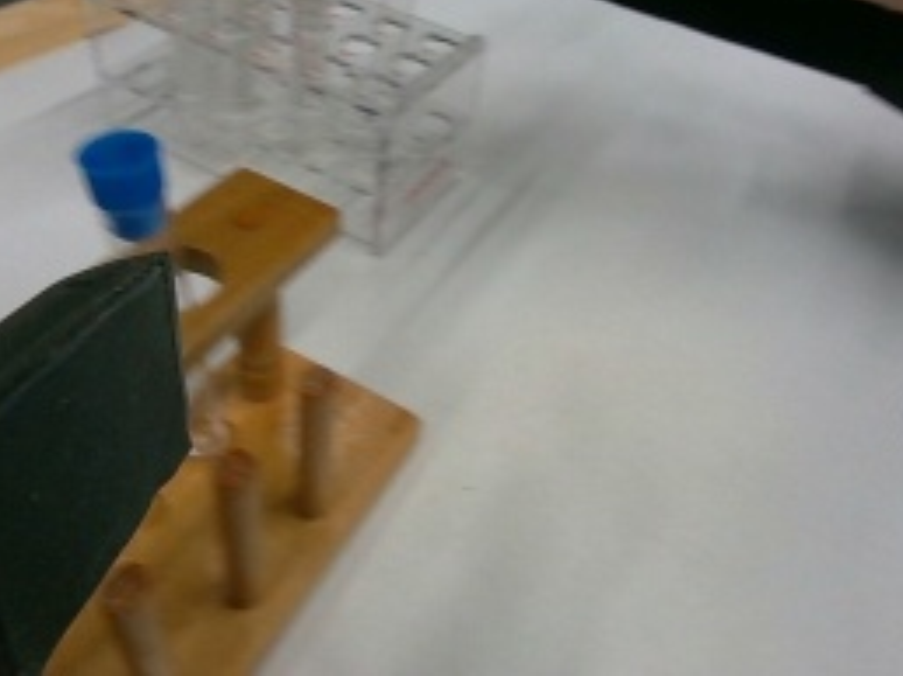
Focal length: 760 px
(1) Quick question, how long is the blue cap at (117, 159)?
[a] 1.2 cm [b] 2.3 cm [c] 0.7 cm
Solution: b
